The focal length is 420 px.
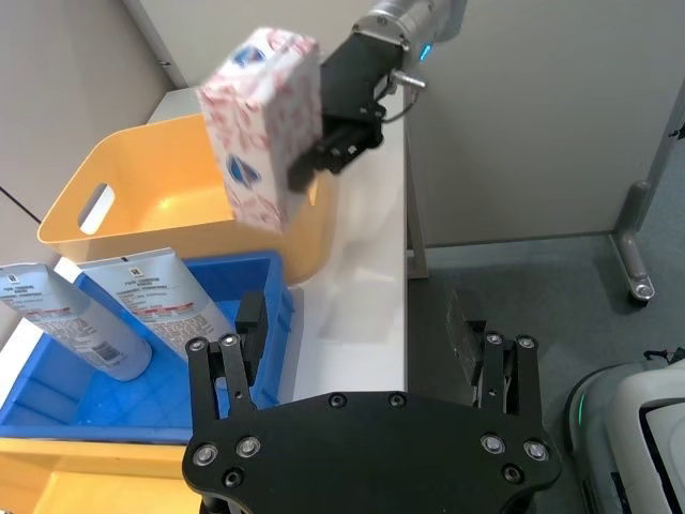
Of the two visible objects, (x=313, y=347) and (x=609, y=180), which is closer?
(x=313, y=347)

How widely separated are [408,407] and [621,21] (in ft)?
3.365

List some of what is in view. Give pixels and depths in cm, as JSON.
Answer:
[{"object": "white tube", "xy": [162, 305], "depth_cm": 33.5}]

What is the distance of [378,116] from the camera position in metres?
0.284

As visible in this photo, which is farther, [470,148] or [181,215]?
[470,148]

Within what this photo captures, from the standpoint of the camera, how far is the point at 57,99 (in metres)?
0.700

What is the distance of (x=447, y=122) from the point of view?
40.04 inches

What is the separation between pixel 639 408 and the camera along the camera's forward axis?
0.739 metres

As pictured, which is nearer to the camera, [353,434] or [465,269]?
[353,434]

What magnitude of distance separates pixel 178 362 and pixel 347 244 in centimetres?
25.8

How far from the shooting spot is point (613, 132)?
1.010m

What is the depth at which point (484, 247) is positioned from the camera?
1.464m

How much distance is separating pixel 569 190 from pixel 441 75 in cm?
51.1

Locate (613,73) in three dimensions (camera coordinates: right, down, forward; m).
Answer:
(0.590, -0.400, 0.904)

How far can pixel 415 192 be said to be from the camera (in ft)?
3.902

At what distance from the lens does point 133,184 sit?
2.141 ft

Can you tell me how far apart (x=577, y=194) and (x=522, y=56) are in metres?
0.461

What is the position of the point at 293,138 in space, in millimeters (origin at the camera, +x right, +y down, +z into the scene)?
(-28, -69, 244)
